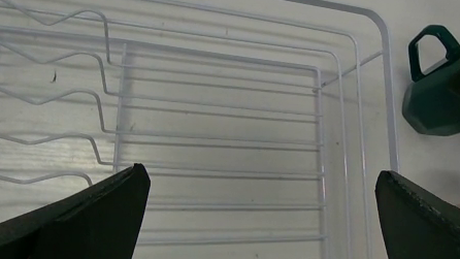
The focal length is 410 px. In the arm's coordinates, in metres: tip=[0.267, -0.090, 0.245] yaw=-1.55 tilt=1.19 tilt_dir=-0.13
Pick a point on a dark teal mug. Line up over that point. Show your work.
Dark teal mug: at (433, 108)
Spot straight below the gripper: (180, 217)
Offset right in the image ≈ 0.237 m
Offset up in the image ≈ 0.114 m
Image right, in the arm's axes = (cos(yaw), sin(yaw)) = (cos(-1.55), sin(-1.55)) = (0.021, -1.000)
Image up, in the arm's axes = (-sin(yaw), cos(yaw)) = (1.000, 0.021)
Move = offset right × image right + offset up × image up = 0.237 × (0.021, -1.000) + 0.114 × (1.000, 0.021) = (0.119, -0.235) m
Target = tip + move = (0.267, -0.090) + (0.119, -0.235) = (0.386, -0.325) m
Distance to move = √(0.119² + (-0.235)²) = 0.263 m
Lined up already (within 0.02 m)? 0.263 ≥ 0.02, so no
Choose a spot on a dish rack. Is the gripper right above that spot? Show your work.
Dish rack: at (224, 86)
Spot straight below the gripper: (180, 217)
Offset right in the image ≈ 0.032 m
Offset up in the image ≈ 0.130 m
Image right, in the arm's axes = (cos(yaw), sin(yaw)) = (cos(-1.55), sin(-1.55)) = (0.021, -1.000)
Image up, in the arm's axes = (-sin(yaw), cos(yaw)) = (1.000, 0.021)
Move = offset right × image right + offset up × image up = 0.032 × (0.021, -1.000) + 0.130 × (1.000, 0.021) = (0.131, -0.029) m
Target = tip + move = (0.267, -0.090) + (0.131, -0.029) = (0.398, -0.119) m
Distance to move = √(0.131² + (-0.029)²) = 0.134 m
Lined up (within 0.02 m)? 0.134 ≥ 0.02, so no
